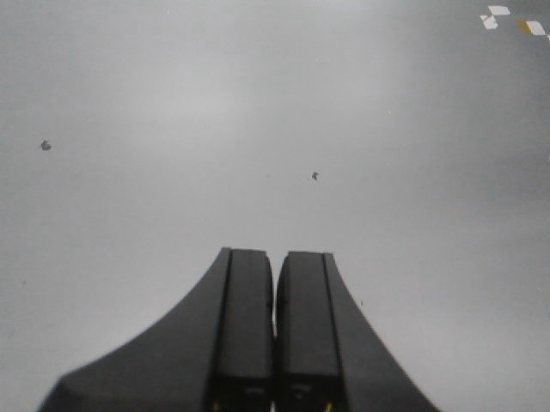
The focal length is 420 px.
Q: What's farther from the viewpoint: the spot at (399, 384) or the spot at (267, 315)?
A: the spot at (267, 315)
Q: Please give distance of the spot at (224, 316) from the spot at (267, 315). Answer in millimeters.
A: approx. 9 mm
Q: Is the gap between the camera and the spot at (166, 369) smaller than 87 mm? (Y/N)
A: Y
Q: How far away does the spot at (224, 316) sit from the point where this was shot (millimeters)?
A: approx. 86 mm
